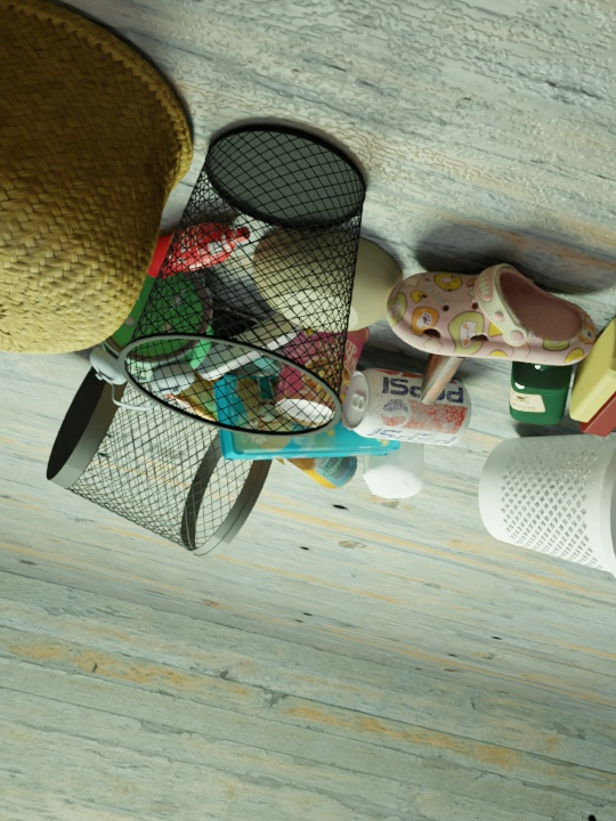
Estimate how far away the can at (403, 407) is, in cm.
119.3
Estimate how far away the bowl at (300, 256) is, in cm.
104.0
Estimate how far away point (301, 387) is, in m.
1.098
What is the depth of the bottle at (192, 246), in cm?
102.6
